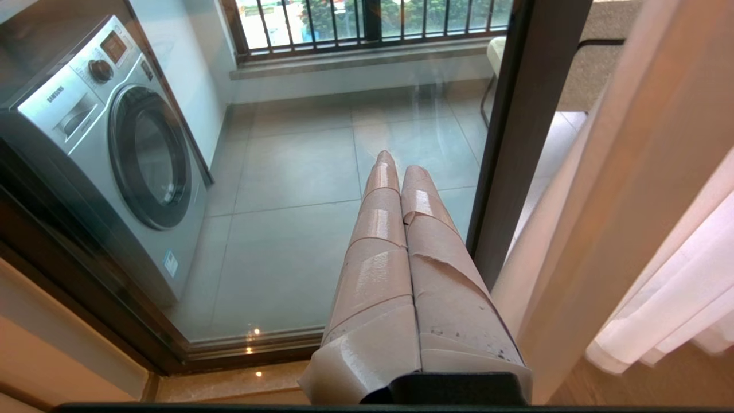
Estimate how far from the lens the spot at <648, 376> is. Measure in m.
1.060
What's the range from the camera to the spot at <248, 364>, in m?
1.130
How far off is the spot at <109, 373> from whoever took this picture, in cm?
86.3
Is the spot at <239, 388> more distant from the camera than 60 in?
no
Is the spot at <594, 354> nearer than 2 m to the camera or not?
yes
